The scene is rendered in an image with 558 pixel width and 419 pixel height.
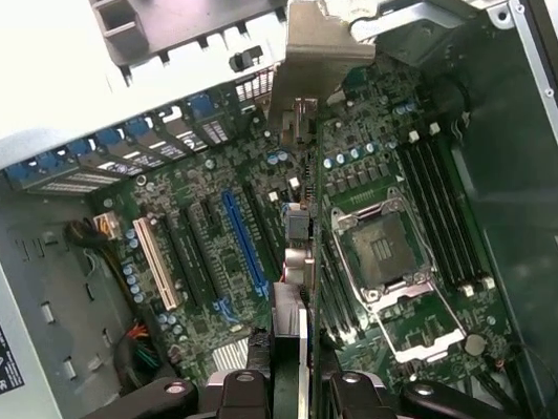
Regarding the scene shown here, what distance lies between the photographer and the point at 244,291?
38.0 cm

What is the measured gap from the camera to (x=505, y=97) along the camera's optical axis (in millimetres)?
273

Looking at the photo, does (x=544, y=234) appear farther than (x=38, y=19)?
No

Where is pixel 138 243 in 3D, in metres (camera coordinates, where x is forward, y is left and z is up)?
(0.374, 0.128, -0.031)

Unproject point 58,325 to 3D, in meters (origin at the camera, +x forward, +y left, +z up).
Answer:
(0.264, 0.144, -0.075)

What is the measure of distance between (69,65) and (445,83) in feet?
1.131

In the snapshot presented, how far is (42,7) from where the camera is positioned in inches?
15.42

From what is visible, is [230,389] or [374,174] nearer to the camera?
[230,389]

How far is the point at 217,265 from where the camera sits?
0.379 metres

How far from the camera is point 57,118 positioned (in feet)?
0.744

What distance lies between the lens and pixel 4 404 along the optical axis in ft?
0.759

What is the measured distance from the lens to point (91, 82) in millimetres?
394

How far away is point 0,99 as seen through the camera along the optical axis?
39.1cm

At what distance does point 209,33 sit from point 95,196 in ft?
0.616

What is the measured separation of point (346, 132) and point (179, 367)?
10.44 inches

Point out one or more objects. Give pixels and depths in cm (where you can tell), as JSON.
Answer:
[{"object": "gpu", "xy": [293, 323]}, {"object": "motherboard", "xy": [377, 162], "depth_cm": 38.3}, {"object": "CPU socket", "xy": [388, 255], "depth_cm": 38.1}, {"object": "silver end bracket", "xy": [318, 54]}]

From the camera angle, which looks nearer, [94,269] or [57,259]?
[57,259]

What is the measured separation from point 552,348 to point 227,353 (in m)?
0.273
